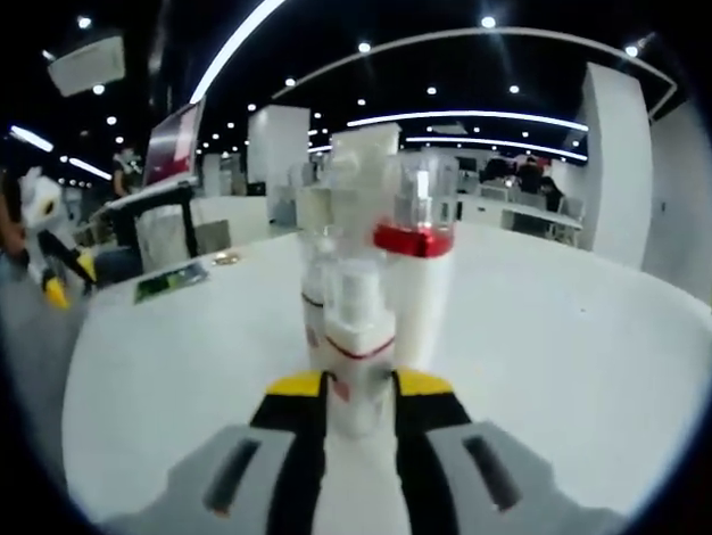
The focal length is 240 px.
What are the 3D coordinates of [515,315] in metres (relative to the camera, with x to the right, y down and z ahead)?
(0.206, 0.063, 0.253)

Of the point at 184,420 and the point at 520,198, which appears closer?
the point at 184,420

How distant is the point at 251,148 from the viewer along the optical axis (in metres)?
3.833

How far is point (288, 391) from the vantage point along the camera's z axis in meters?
0.086

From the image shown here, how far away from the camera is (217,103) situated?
318.4 centimetres

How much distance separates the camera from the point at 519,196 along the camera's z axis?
2526 millimetres

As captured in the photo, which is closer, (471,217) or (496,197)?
(471,217)

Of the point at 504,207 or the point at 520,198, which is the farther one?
the point at 520,198

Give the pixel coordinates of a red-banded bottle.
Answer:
(414,285)

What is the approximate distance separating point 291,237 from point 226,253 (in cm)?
18.3

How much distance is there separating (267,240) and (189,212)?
1.104 ft

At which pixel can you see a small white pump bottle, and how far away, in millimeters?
(359, 329), 94 millimeters

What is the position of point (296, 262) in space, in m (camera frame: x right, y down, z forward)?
(-0.113, -0.010, 0.443)

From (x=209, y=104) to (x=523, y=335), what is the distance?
525.9 cm

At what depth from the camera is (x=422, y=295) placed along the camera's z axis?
0.109 metres

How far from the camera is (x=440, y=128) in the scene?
4.663 m

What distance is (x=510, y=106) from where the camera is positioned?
118.35 inches

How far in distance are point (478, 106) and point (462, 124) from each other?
972mm

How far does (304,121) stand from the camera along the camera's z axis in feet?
13.375
